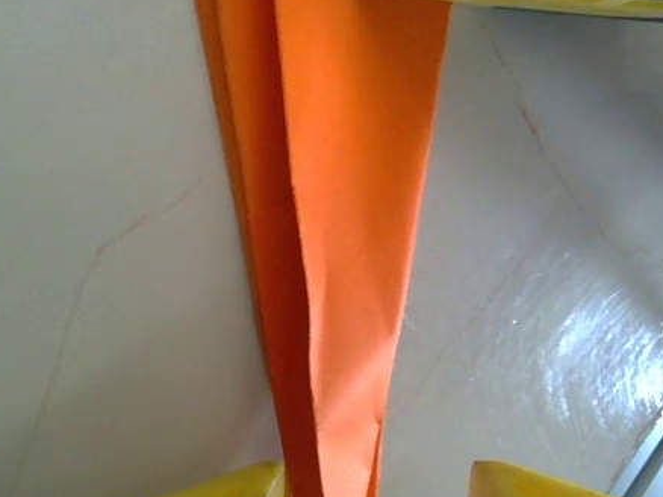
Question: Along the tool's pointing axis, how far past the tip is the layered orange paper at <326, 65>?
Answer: roughly 43 mm

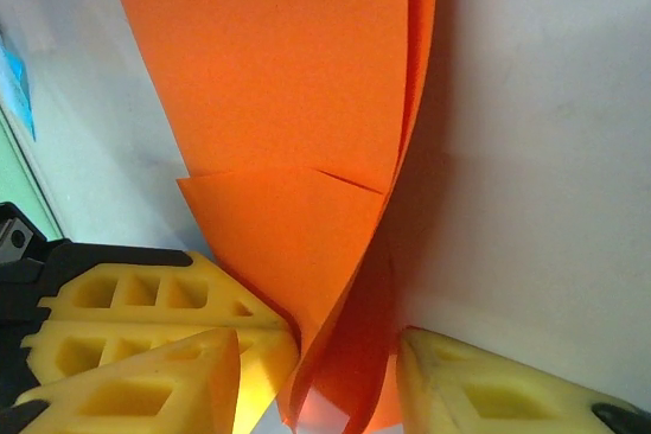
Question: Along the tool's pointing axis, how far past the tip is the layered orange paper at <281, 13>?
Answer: roughly 20 mm

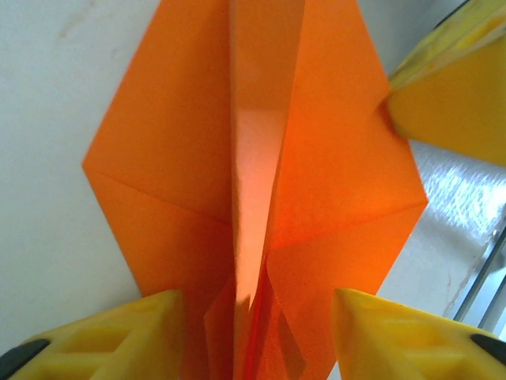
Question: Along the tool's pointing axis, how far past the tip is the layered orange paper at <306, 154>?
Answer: roughly 39 mm

